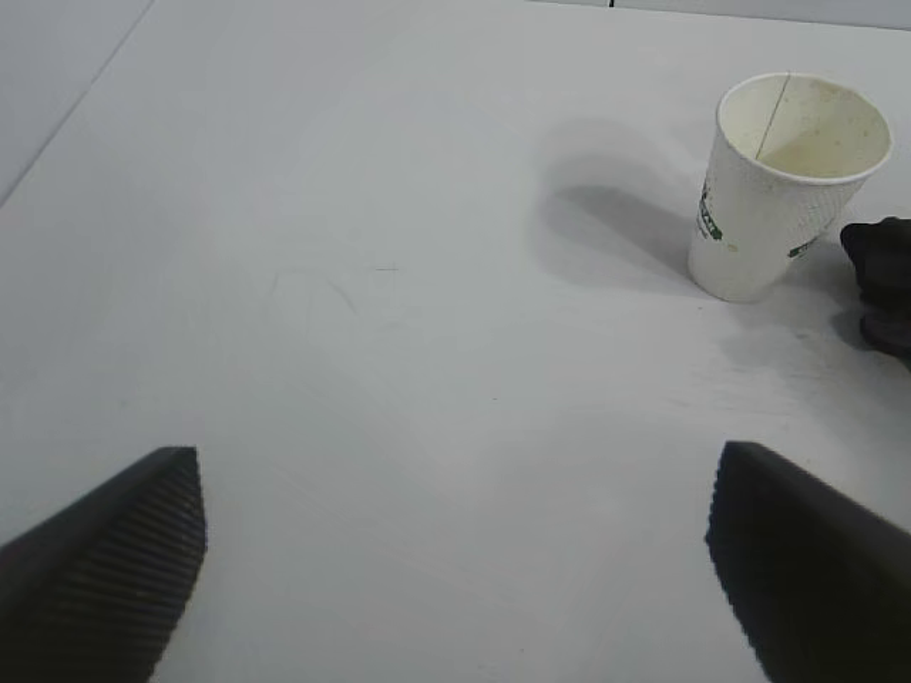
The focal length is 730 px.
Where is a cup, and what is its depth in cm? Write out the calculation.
Location: (802, 141)
Edges: (717, 134), (825, 229)
Span in pixels = sqrt((825 - 717)^2 + (229 - 134)^2) = 144 px
Actual span ≈ 7.8 cm
Depth = focal length * actual span / span in pixels = 730 * 7.8 / 144 = 39.5 cm
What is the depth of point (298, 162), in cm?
53.4
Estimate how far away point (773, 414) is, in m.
0.415
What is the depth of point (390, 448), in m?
0.402
